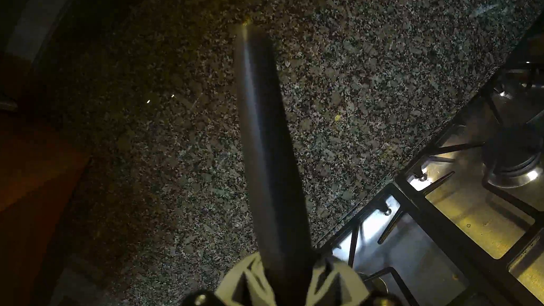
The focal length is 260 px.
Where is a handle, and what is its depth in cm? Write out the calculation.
Pixel: (270, 168)
Edges: (248, 196), (301, 185)
Span in the image = √((301 - 248)² + (196 - 185)²) = 54 px
True span ≈ 2.2 cm
Depth = focal length × true span / span in the image = 260 × 2.2 / 54 = 10.6 cm
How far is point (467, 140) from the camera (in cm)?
36.3
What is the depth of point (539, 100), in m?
0.29
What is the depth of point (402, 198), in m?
0.39
